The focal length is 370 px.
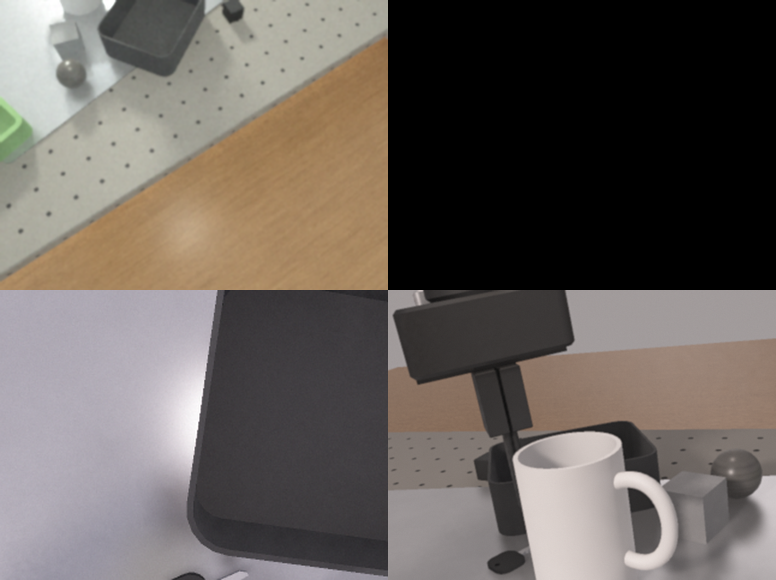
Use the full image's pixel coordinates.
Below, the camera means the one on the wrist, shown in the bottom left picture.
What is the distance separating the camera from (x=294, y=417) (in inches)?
6.97

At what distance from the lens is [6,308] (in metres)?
0.183

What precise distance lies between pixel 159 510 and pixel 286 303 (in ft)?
0.383

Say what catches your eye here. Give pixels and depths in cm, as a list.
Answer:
- tray (367, 411): 17.6 cm

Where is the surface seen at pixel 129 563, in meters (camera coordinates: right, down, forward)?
(-0.033, 0.066, 0.185)

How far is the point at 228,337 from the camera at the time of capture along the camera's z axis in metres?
0.177

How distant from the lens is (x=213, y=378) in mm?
178

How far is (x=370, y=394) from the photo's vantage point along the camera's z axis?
17.6 cm

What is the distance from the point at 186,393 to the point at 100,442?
49 millimetres

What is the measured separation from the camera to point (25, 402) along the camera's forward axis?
0.184 m

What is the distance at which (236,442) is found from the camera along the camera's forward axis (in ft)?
0.585

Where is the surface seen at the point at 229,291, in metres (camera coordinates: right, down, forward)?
(0.017, -0.066, 0.176)

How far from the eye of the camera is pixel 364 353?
175 mm
